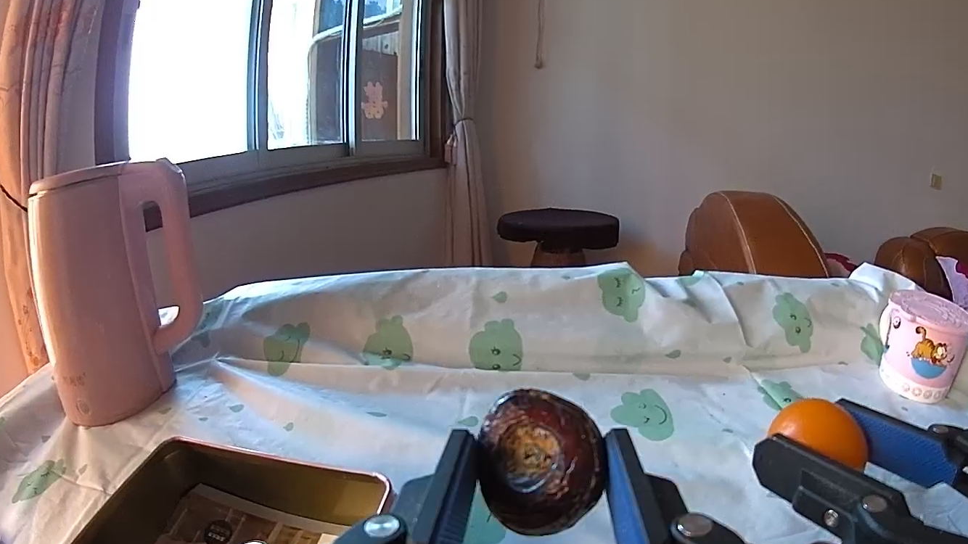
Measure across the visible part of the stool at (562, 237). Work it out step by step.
Physical size ≈ 54.6 cm
Edge pixels: (502, 237), (618, 237)
Size in the image = 618 - 502 = 116 px
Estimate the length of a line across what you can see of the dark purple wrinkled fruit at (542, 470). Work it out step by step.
Physical size ≈ 4.0 cm
Edge pixels: (541, 390), (543, 535)
Size in the image = √((543 - 541)² + (535 - 390)²) = 145 px
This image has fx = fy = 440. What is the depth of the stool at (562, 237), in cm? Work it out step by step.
Distance from the camera = focal length × physical size / size in the image = 440 × 54.6 / 116 = 207.1 cm
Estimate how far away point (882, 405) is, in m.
0.298
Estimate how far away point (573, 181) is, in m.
2.403
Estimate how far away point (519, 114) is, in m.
2.326
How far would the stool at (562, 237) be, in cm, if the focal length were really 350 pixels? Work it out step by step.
Distance from the camera = focal length × physical size / size in the image = 350 × 54.6 / 116 = 164.7 cm
